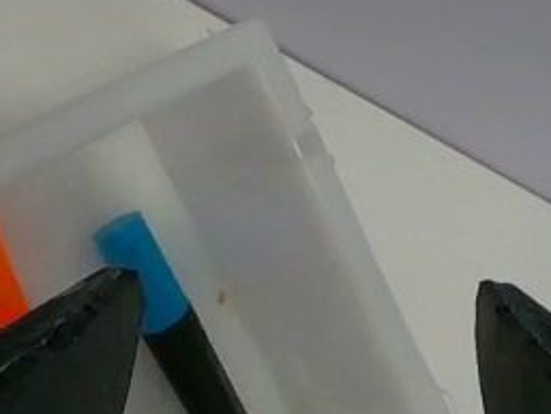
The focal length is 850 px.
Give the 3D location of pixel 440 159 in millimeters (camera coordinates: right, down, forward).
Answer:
(67, -19, 336)

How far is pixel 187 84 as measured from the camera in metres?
0.201

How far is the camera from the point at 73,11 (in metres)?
0.269

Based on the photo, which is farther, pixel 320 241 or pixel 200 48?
pixel 320 241

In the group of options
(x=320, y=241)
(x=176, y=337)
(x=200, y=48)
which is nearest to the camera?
(x=200, y=48)

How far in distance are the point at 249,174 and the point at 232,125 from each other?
16 millimetres

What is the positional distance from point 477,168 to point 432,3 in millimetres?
102

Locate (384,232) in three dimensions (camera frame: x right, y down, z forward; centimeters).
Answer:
(4.2, 1.0, 32.1)

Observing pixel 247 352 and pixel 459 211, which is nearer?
pixel 247 352

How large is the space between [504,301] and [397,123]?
0.205m

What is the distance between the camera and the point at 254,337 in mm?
287

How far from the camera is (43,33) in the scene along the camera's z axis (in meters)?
0.264

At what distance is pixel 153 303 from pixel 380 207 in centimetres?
10.9

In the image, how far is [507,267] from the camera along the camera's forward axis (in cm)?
35.0

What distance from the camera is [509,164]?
0.342 metres

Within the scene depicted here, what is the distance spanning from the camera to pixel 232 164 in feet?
0.785

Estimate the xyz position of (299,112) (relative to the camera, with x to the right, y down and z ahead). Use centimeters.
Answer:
(0.6, -2.4, 21.7)

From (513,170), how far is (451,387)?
9.3 cm

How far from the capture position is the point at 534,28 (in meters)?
0.261

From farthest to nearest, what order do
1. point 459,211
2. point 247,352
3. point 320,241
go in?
point 459,211 > point 247,352 > point 320,241

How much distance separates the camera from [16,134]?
0.593ft

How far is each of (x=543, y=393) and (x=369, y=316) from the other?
121 mm

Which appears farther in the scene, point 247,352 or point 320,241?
point 247,352
